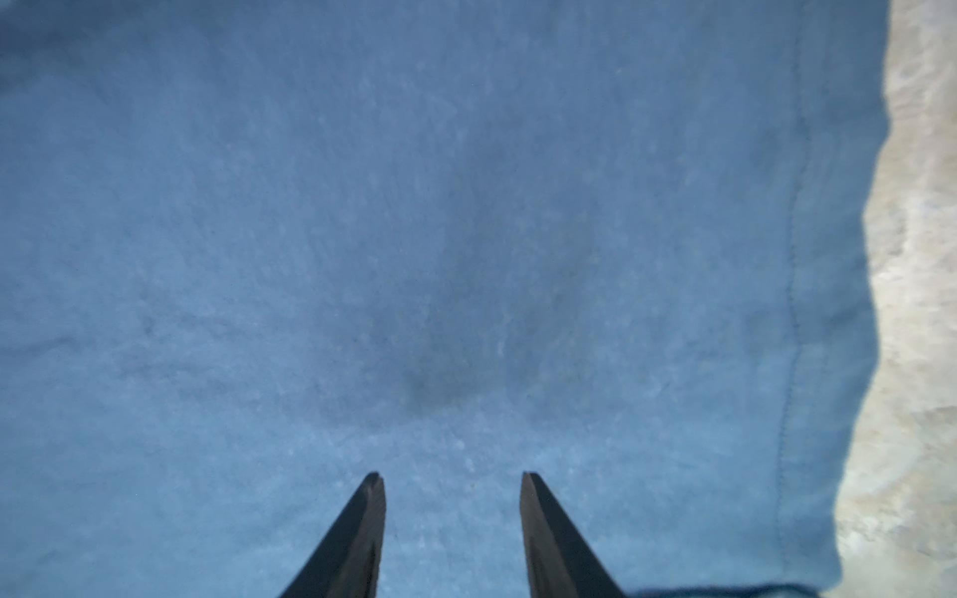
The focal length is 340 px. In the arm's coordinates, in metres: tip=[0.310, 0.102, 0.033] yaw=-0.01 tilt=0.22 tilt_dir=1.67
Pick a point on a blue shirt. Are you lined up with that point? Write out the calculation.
Blue shirt: pixel (466, 233)
Going straight down, the gripper lands at: (462, 439)
Offset right in the picture ≈ 0.000 m
Offset up in the picture ≈ 0.065 m
Picture right, in the arm's axes = (cos(yaw), sin(yaw)) = (cos(-0.01), sin(-0.01)) = (1.000, -0.010)
Picture up, in the arm's axes = (-sin(yaw), cos(yaw)) = (0.010, 1.000)
Move = offset right × picture right + offset up × picture up = 0.000 × (1.000, -0.010) + 0.065 × (0.010, 1.000) = (0.001, 0.065) m
Goal = tip + move = (0.310, 0.102) + (0.001, 0.065) = (0.311, 0.167) m
Length of the move = √(0.001² + 0.065²) = 0.065 m
Lined up (within 0.02 m)? 0.065 ≥ 0.02, so no
